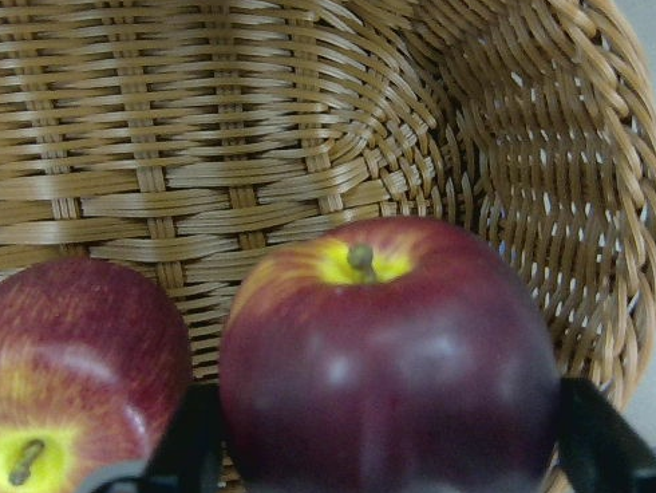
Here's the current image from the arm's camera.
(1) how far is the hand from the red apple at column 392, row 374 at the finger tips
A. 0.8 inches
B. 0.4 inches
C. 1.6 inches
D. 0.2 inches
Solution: C. 1.6 inches
